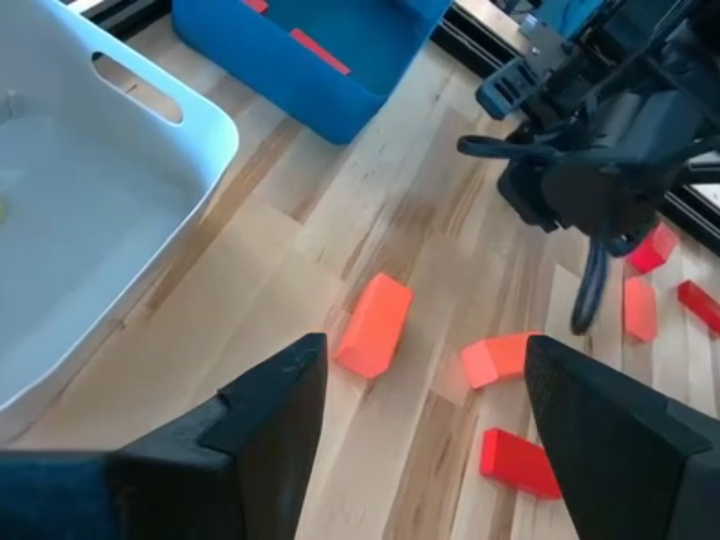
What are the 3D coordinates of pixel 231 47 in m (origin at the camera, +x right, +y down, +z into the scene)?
(-0.097, -0.170, 0.377)

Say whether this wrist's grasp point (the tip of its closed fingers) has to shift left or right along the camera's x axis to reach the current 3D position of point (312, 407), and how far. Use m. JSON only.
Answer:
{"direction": "left", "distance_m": 0.026}

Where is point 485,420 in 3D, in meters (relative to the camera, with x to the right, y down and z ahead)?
(0.091, 0.110, 0.346)

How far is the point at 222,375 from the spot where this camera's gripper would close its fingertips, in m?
0.21

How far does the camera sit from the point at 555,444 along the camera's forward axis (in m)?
0.09

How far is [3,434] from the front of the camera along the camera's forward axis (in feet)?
0.70

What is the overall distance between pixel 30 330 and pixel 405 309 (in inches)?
8.26

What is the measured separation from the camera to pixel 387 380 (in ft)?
1.08

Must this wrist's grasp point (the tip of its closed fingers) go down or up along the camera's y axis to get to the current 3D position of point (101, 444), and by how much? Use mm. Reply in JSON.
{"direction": "down", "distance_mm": 67}

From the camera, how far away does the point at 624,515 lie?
0.07 m

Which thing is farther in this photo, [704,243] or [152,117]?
[704,243]

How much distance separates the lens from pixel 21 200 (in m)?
0.28

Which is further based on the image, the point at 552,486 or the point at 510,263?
the point at 510,263

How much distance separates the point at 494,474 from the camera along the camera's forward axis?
0.32 meters

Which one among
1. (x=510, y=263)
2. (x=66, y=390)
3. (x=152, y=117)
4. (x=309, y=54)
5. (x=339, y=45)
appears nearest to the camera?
(x=66, y=390)

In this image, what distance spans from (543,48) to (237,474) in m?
0.69

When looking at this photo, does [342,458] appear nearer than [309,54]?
Yes

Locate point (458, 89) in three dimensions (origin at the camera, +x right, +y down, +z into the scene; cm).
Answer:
(11.0, -20.1, 53.6)

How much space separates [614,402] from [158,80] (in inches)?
10.97

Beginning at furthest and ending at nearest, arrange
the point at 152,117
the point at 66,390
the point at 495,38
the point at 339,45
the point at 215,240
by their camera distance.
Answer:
the point at 495,38 > the point at 339,45 > the point at 215,240 > the point at 152,117 > the point at 66,390

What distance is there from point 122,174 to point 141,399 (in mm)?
144

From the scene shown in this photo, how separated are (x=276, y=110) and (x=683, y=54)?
289 mm

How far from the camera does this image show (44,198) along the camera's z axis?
29.0 cm

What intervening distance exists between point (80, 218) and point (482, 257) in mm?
302

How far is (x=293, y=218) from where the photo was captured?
0.36 meters

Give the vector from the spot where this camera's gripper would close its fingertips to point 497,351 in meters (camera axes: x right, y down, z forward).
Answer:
(0.081, 0.038, 0.234)

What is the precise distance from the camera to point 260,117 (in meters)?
0.39
